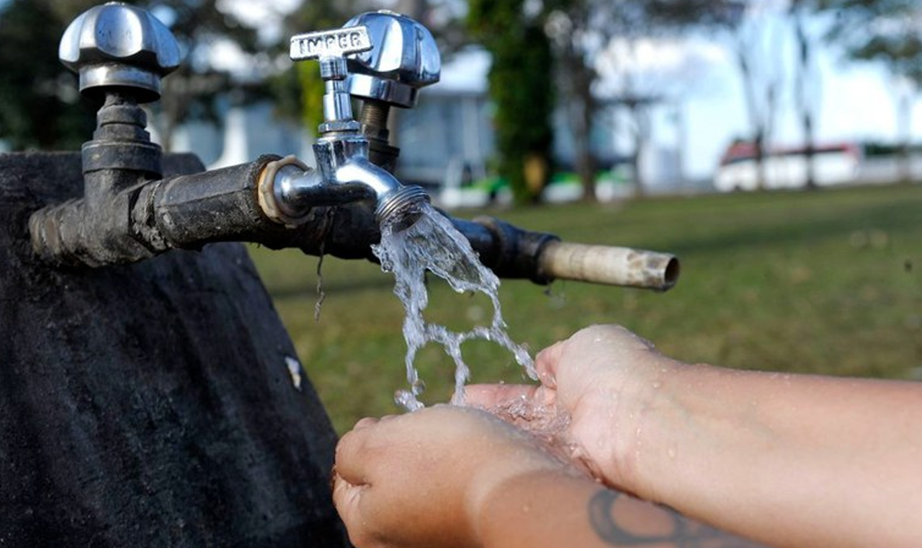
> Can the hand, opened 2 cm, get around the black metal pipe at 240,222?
Nope.
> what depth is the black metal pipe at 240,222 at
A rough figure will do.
103 cm.
